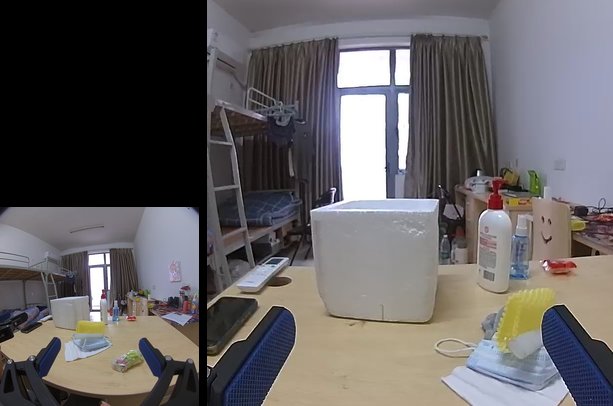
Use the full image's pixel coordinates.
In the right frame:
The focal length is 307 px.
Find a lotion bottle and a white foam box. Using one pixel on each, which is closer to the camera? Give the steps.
Lotion bottle: at (494, 244), depth ≈ 51.1 cm
White foam box: at (376, 259), depth ≈ 40.6 cm
Depths: 40.6 < 51.1
Closer to the camera: white foam box
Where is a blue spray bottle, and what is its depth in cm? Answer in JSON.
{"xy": [519, 247], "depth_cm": 58.0}
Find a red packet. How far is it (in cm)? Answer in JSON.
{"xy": [559, 266], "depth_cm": 59.0}
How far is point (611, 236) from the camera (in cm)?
91.8
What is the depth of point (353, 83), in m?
3.727
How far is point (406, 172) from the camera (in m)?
3.784
